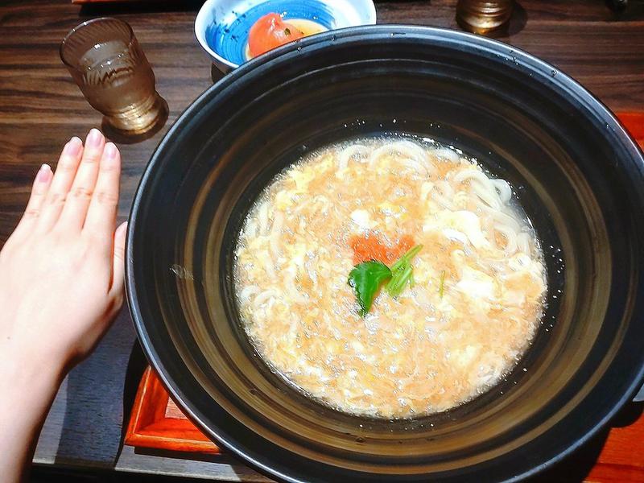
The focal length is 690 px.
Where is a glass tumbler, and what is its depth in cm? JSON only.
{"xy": [114, 75], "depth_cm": 50.6}
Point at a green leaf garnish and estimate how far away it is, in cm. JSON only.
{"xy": [368, 282], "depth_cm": 40.1}
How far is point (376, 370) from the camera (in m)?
0.395
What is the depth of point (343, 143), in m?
0.460
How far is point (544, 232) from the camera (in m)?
0.423
